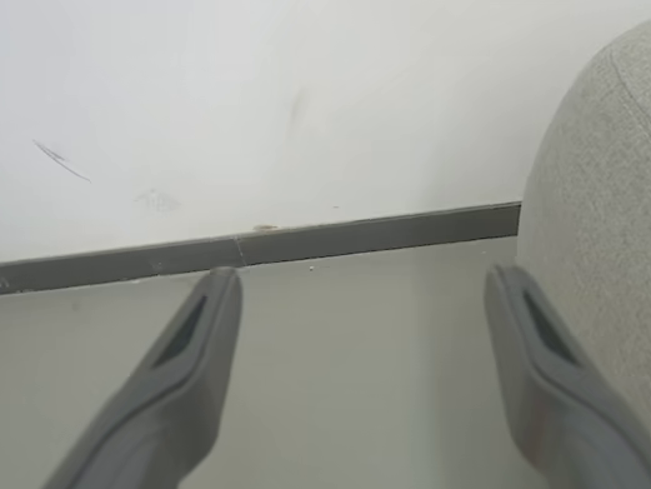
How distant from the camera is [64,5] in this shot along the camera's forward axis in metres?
0.591

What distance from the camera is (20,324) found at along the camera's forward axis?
0.763m

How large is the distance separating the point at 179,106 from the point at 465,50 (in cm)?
29.1

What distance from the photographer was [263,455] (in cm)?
56.5

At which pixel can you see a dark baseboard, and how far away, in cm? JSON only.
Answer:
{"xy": [181, 257], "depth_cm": 76.6}

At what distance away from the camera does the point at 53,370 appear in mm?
693

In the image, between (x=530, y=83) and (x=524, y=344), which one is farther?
(x=530, y=83)

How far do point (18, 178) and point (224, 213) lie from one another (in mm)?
235

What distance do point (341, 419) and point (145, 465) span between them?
53.2 cm

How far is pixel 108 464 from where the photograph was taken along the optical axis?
0.234 feet

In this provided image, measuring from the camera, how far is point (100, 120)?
66.2cm

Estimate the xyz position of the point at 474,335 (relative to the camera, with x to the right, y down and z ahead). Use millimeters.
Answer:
(158, 95, 640)

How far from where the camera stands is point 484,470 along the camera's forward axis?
51.9cm

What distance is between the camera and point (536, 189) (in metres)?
0.380

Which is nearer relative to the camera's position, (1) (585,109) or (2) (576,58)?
(1) (585,109)

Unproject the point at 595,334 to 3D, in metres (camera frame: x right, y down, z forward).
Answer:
(0.122, 0.040, 0.272)

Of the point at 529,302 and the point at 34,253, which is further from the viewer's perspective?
the point at 34,253

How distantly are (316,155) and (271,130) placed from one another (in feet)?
0.180
